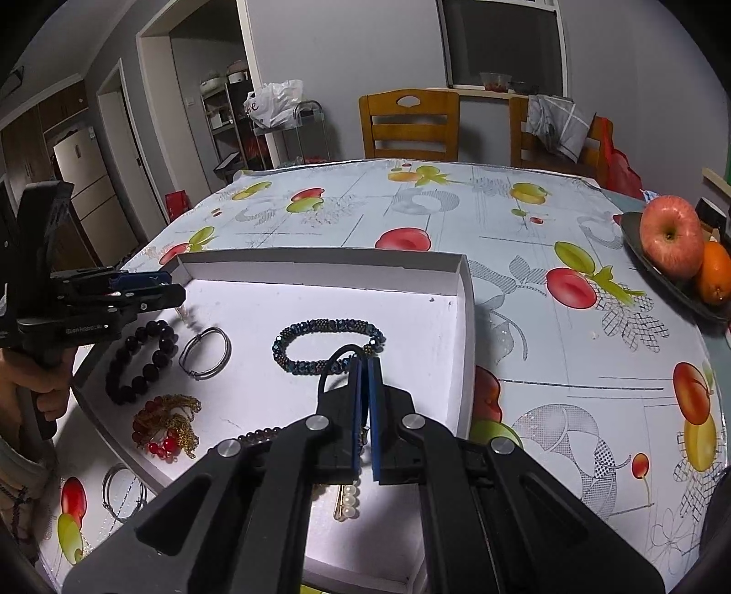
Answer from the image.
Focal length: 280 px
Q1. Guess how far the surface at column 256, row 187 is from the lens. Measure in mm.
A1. approx. 510 millimeters

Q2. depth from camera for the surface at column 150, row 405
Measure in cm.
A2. approx. 15.2 centimeters

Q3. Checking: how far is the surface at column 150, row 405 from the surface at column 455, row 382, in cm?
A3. approx. 20.9 centimeters

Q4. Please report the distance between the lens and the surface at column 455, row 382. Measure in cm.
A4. approx. 14.7 centimeters

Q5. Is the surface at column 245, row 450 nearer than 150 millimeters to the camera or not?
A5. yes

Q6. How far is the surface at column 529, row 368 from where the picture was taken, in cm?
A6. approx. 15.1 centimeters

